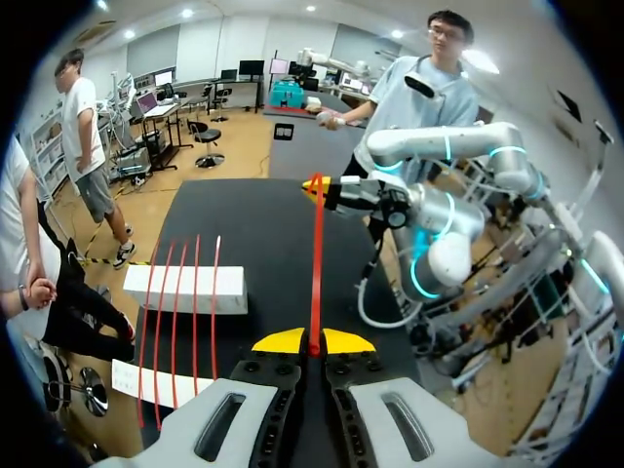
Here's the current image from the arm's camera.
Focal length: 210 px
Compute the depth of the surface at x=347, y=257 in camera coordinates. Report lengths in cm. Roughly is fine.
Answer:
Approximately 60 centimeters
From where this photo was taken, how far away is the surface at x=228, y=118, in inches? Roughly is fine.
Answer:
Approximately 126 inches
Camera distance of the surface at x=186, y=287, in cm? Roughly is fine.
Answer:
Approximately 33 centimeters
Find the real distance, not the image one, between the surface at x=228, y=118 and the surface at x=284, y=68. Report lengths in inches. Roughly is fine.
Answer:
Approximately 58 inches
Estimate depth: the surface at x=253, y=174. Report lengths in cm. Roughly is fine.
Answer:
Approximately 212 centimeters
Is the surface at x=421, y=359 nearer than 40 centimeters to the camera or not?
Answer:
No
